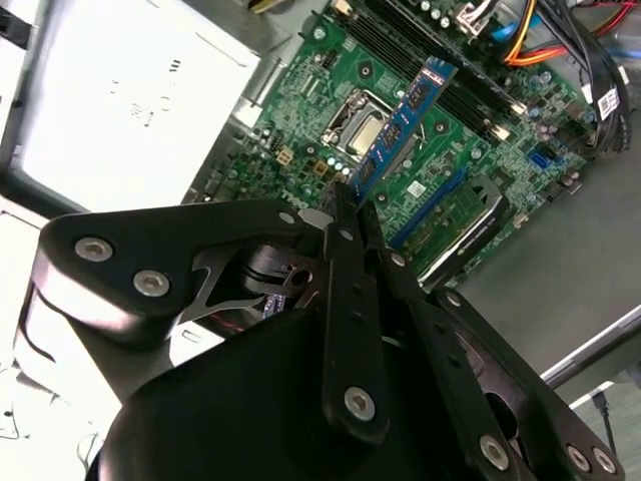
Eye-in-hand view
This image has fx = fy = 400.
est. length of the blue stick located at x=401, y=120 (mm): 58
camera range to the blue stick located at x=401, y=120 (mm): 152
